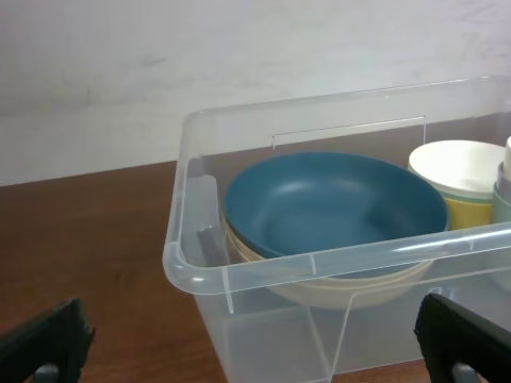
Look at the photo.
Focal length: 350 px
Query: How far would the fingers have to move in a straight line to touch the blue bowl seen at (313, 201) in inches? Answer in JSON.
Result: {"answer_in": 12.2}
